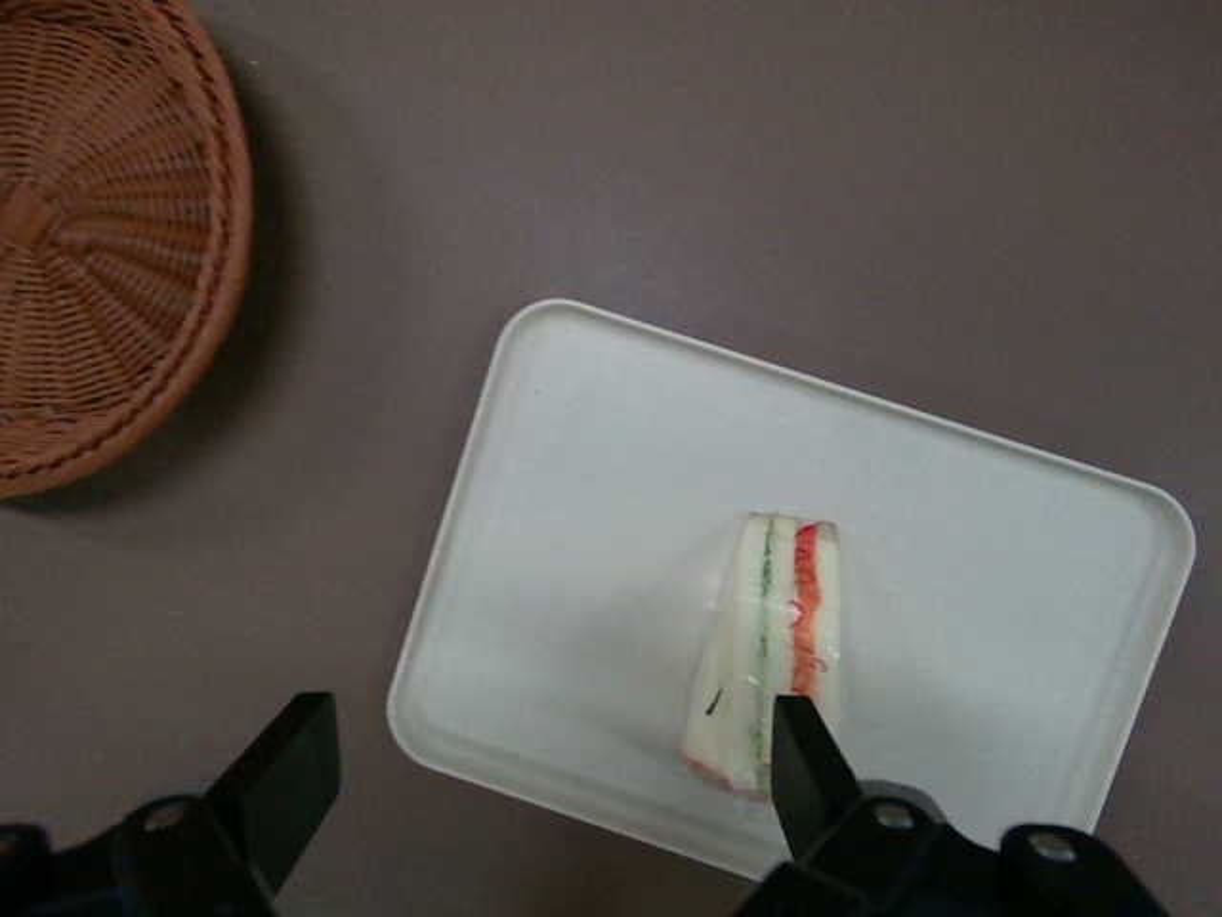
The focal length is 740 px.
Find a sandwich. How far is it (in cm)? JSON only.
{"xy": [774, 652], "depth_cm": 35.4}
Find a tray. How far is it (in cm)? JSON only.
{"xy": [594, 497], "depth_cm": 40.2}
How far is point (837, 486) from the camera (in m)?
0.40
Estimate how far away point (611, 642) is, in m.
0.41
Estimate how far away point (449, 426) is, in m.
0.41
